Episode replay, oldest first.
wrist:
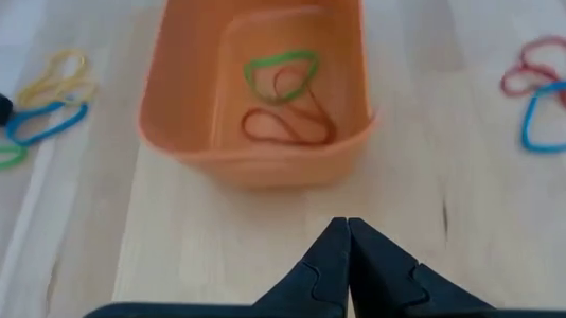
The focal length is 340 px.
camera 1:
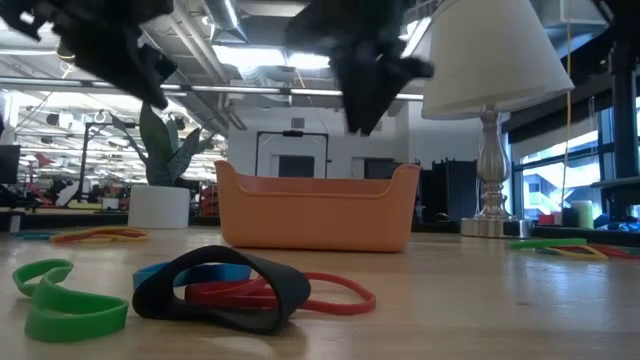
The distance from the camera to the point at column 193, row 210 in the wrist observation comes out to 26.3 cm.
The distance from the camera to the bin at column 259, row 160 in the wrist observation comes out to 20.3 cm.
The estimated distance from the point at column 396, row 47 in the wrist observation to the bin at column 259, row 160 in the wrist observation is 18.0 cm.
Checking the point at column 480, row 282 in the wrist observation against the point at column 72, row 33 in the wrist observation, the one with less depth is the point at column 480, row 282 in the wrist observation.
